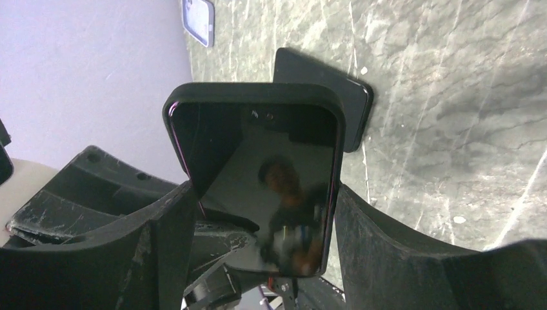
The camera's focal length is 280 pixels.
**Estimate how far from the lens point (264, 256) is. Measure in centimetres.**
18 centimetres.

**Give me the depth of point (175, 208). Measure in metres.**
0.11 metres.

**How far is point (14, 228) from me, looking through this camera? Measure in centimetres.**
14 centimetres.

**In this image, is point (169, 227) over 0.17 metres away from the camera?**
No.

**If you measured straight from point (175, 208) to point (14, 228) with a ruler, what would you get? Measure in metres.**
0.09 metres.

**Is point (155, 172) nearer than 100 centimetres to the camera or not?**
Yes.

